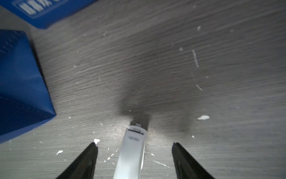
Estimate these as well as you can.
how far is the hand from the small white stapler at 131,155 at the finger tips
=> Approximately 0.4 inches.
